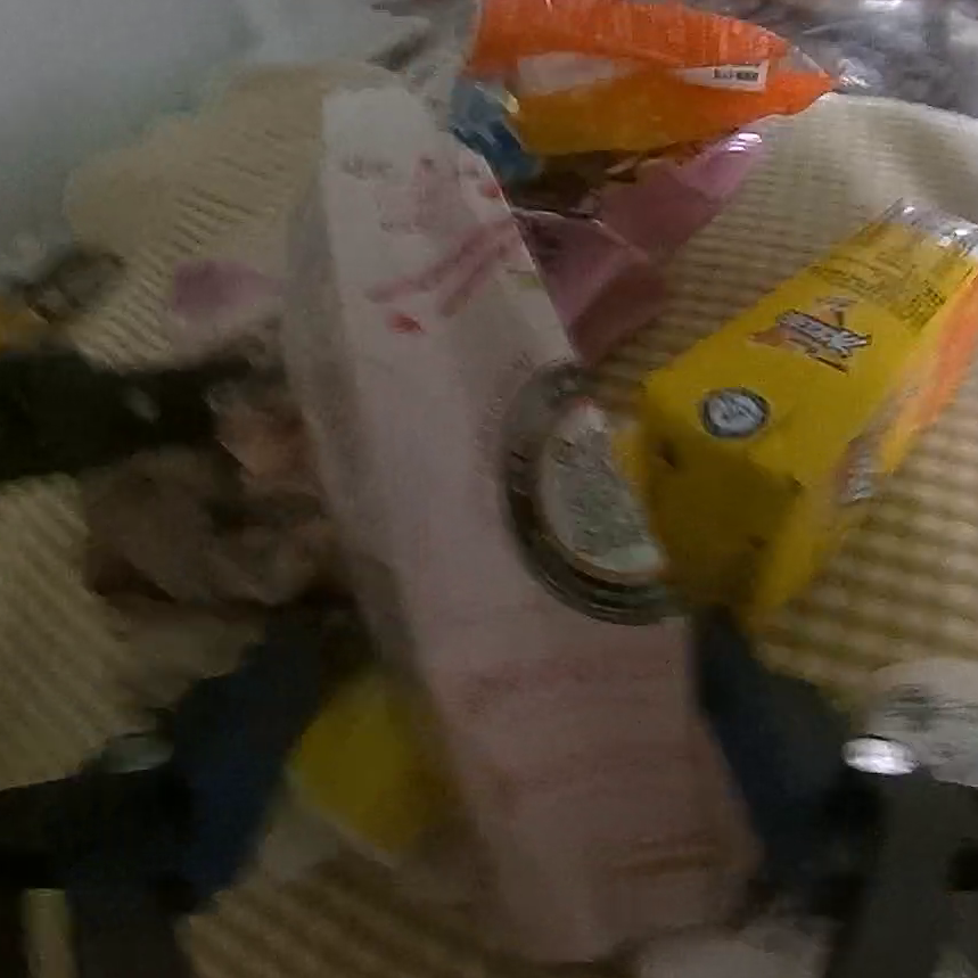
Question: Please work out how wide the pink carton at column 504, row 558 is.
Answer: 5 centimeters

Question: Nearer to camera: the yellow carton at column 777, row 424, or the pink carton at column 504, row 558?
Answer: The pink carton

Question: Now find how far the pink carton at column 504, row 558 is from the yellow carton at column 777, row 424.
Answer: 6 centimeters

